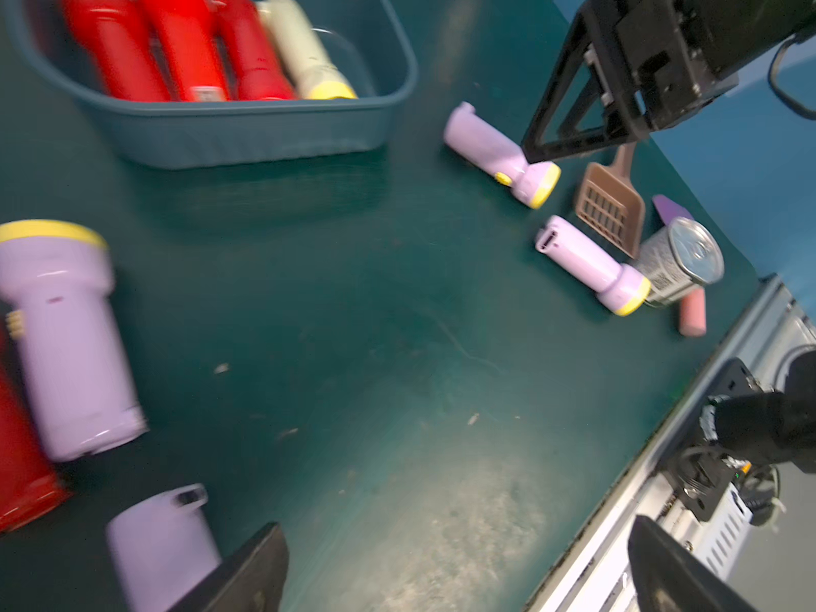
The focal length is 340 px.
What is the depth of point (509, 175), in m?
0.35
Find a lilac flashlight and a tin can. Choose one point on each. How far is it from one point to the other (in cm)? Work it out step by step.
Lilac flashlight: pixel (619, 283), depth ≈ 33.9 cm
Tin can: pixel (681, 258), depth ≈ 33.9 cm
Gap in the image plane ≈ 6.5 cm
Depth gap = 33.9 − 33.9 = 0.0 cm
Distance = √(gap in the image plane² + depth gap²) = √(6.5² + 0.0²) = 6.5 cm
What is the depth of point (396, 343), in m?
0.27
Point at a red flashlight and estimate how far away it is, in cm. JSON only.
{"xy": [109, 28], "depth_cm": 22.8}
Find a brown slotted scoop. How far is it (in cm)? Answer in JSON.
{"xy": [609, 205], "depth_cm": 40.1}
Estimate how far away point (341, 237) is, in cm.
28.4
